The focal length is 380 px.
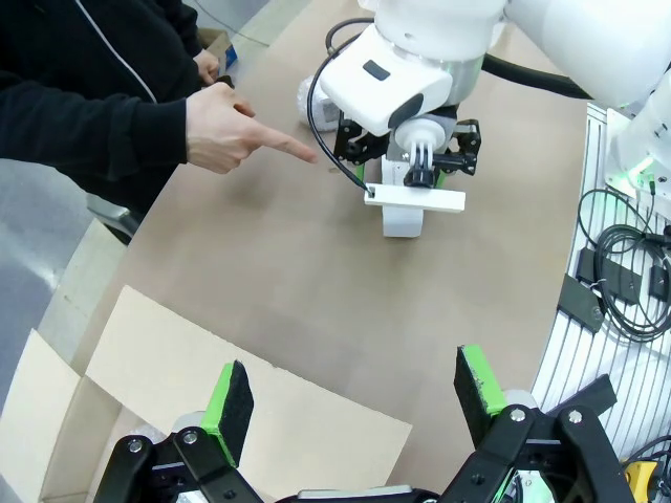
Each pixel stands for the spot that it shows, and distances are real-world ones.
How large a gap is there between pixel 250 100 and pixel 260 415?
49.8 cm

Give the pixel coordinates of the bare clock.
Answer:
(404, 218)

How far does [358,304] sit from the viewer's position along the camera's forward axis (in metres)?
0.47

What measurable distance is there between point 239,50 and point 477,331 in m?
2.07

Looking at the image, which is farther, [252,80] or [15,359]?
[15,359]

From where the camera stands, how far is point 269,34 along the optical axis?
6.313 feet

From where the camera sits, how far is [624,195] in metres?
0.63

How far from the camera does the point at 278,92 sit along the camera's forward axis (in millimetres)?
597

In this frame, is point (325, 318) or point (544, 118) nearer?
point (325, 318)

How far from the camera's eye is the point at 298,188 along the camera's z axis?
530mm

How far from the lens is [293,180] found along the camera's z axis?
0.54 meters

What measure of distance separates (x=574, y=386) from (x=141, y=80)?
895 millimetres

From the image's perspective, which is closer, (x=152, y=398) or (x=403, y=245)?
(x=152, y=398)

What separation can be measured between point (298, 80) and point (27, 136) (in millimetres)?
440

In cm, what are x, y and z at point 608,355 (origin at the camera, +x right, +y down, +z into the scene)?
(49.1, 18.0, 53.9)

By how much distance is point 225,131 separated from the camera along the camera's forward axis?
1.274 feet

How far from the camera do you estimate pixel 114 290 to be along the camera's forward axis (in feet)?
1.65

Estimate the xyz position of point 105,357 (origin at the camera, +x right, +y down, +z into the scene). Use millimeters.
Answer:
(-256, 115, 360)
